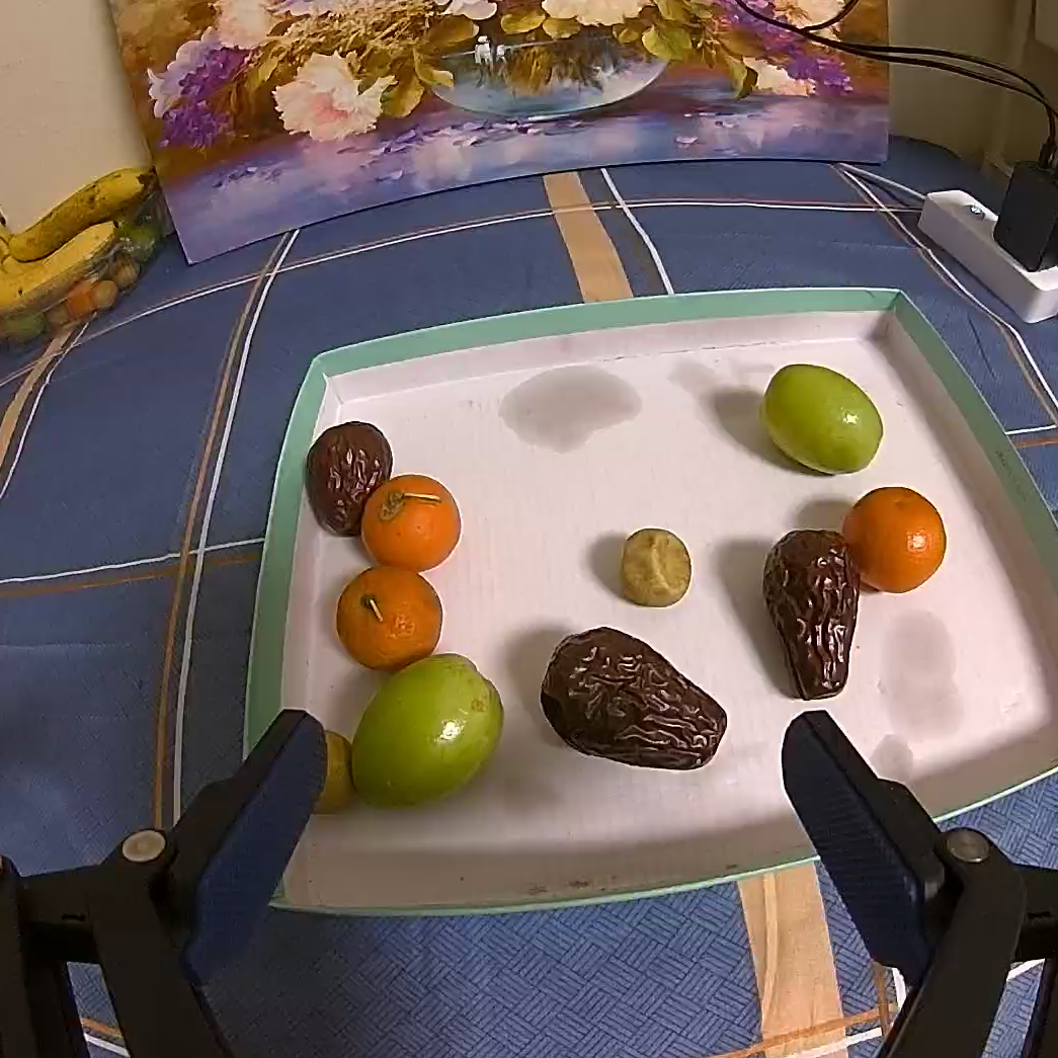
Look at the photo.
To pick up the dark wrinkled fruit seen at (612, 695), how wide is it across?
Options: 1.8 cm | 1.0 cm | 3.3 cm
3.3 cm
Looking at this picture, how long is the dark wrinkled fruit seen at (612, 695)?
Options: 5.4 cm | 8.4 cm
5.4 cm
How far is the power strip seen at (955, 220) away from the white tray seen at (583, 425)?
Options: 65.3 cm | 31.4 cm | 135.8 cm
31.4 cm
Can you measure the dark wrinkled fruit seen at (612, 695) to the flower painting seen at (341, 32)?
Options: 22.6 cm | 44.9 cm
44.9 cm
